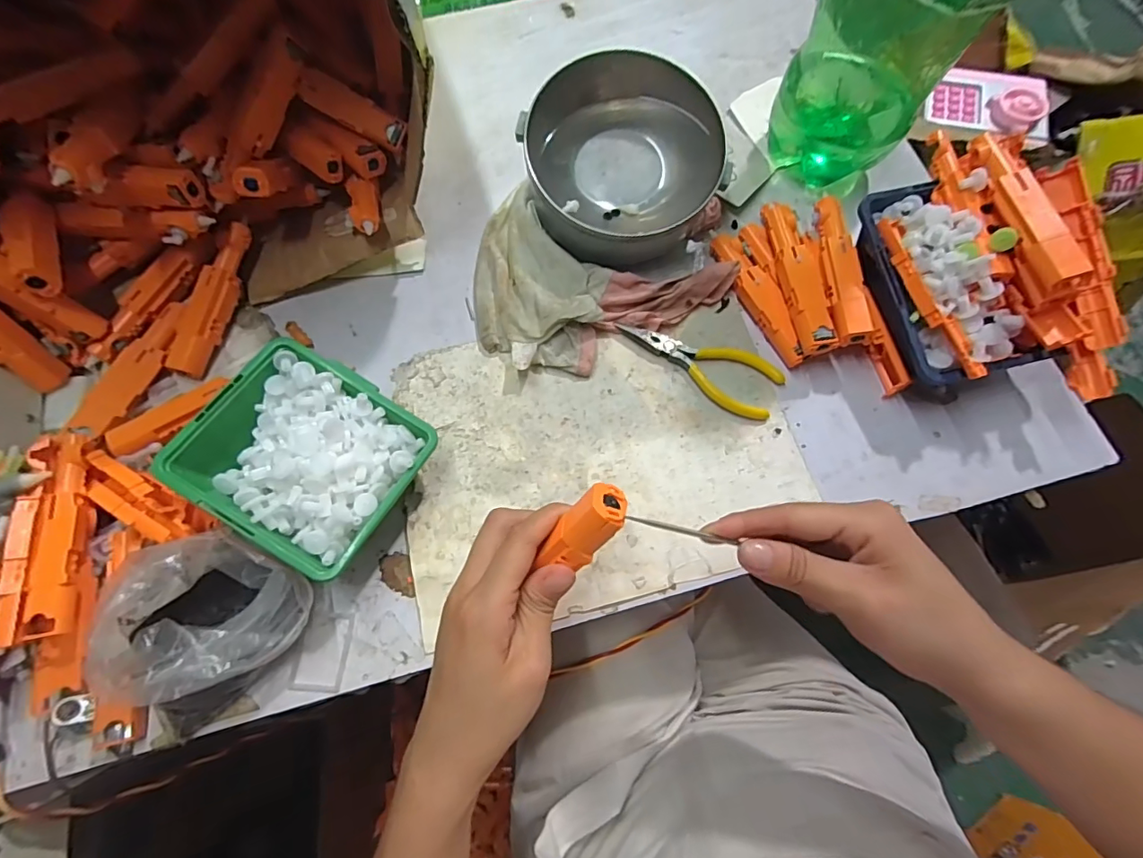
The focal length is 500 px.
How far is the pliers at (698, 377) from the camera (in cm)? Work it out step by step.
Edges: (616, 326), (769, 416)
Physical size across the line of sight ≈ 13.3 cm
Size in the image = √((769 − 616)² + (416 − 326)²) = 178 px
Distance from the camera = focal length × physical size / size in the image = 500 × 13.3 / 178 = 37.4 cm
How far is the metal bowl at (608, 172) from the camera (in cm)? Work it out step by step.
Edges: (621, 48), (621, 268)
Physical size across the line of sight ≈ 17.1 cm
Size in the image = 268 − 48 = 220 px
Distance from the camera = focal length × physical size / size in the image = 500 × 17.1 / 220 = 38.9 cm
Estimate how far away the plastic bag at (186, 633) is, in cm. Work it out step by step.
Edges: (229, 531), (124, 703)
Physical size across the line of sight ≈ 11.4 cm
Size in the image = √((229 − 124)² + (703 − 531)²) = 202 px
Distance from the camera = focal length × physical size / size in the image = 500 × 11.4 / 202 = 28.2 cm
